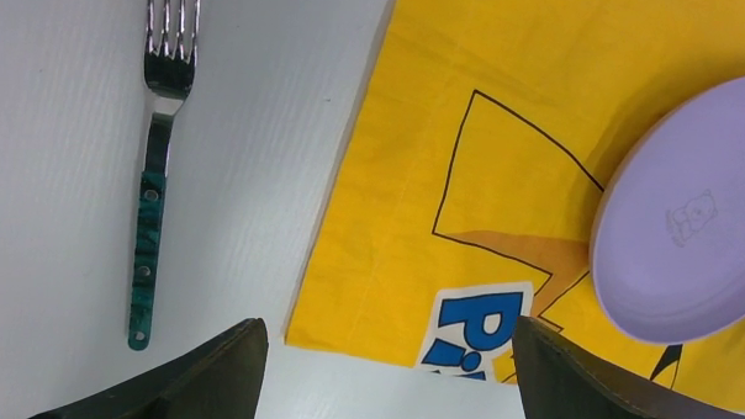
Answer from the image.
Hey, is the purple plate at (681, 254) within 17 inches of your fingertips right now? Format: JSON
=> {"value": true}
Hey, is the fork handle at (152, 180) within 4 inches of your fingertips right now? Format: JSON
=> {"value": false}
